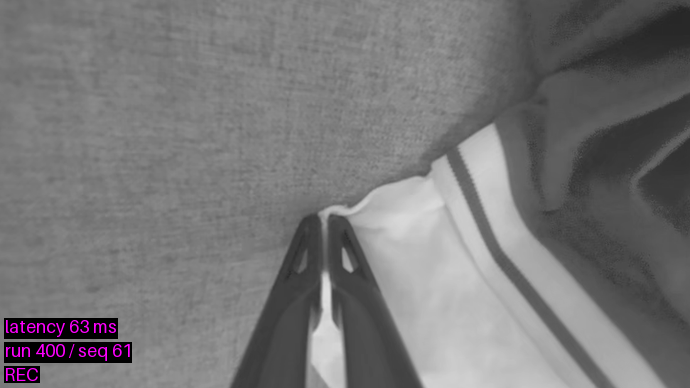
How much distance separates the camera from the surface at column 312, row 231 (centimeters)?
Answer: About 8.5 cm.
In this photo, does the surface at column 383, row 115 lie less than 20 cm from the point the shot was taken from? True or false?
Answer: true
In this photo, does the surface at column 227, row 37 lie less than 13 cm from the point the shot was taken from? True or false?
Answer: true
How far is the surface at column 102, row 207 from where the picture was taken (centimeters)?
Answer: Estimated at 7.0 cm.
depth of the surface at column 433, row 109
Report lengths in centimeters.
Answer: It's roughly 8.7 cm from the lens.
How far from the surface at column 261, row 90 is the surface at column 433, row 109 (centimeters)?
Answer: Best guess: 4.3 cm.
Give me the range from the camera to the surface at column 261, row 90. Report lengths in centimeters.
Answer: About 7.0 cm.
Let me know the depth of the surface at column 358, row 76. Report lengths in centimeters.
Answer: I'd estimate 7.7 cm.
